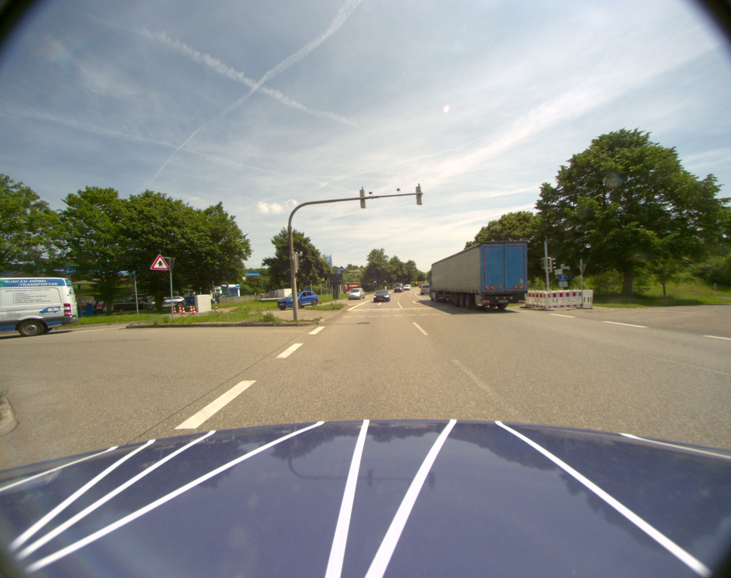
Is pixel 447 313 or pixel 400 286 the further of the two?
pixel 400 286

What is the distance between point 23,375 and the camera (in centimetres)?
580

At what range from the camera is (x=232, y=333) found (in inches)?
400

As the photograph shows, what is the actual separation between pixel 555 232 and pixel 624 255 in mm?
5019

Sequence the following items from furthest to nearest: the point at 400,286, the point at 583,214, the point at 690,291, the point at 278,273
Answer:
1. the point at 400,286
2. the point at 278,273
3. the point at 690,291
4. the point at 583,214

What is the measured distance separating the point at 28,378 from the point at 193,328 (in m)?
5.76

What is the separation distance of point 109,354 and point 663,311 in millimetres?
24300

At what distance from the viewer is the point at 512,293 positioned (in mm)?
13325

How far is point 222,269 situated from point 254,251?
13.1ft

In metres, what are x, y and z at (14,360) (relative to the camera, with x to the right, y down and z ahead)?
(-10.02, 1.96, 7.29)

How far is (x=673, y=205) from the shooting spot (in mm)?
18508

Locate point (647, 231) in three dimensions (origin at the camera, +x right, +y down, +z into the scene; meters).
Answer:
(20.14, -4.32, 18.42)

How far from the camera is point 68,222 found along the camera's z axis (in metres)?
19.9

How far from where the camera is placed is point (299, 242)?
4048 centimetres

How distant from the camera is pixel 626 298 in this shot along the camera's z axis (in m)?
21.8

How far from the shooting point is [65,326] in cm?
1187

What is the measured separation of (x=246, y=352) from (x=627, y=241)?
2603cm

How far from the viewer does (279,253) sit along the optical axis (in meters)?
46.0

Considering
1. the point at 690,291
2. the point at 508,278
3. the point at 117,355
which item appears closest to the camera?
the point at 117,355

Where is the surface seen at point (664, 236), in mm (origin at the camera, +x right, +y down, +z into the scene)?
(21334, -3938, 18388)

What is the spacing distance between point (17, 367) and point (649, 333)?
1813 cm

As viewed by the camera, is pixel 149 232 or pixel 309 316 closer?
pixel 309 316

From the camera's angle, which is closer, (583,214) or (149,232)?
(583,214)
